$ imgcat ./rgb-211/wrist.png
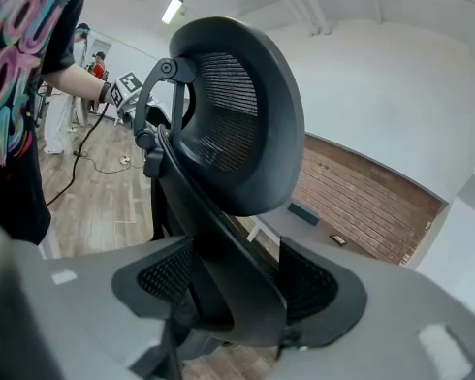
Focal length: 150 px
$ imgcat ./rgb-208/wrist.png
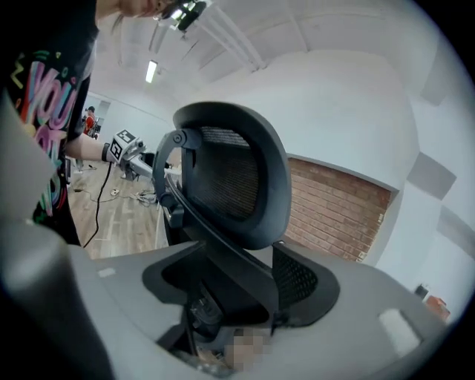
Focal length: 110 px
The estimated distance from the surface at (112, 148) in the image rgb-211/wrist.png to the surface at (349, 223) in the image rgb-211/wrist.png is 11 ft.
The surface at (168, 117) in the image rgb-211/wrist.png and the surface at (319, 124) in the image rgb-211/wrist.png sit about 4 ft from each other.
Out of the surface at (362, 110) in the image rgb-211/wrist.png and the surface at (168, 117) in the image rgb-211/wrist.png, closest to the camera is the surface at (168, 117) in the image rgb-211/wrist.png.
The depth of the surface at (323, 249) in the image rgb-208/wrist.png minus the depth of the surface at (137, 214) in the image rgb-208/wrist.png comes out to -2 ft.
